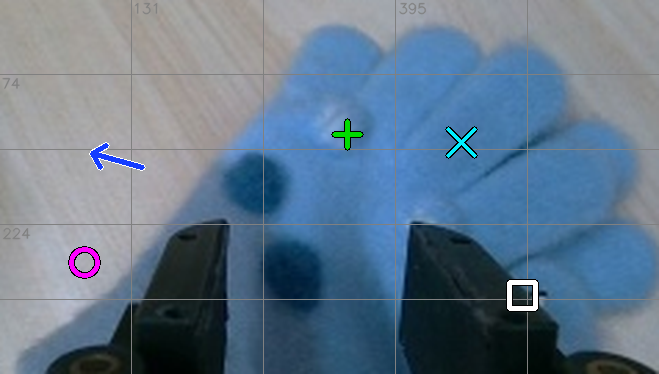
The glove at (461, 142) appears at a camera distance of 0.136 metres.
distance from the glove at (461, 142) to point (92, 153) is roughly 0.093 metres
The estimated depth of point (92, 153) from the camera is 0.154 metres.
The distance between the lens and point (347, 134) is 0.132 metres.
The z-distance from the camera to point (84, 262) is 0.147 metres.
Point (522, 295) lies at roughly 0.079 metres from the camera.
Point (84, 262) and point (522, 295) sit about 0.110 metres from each other.
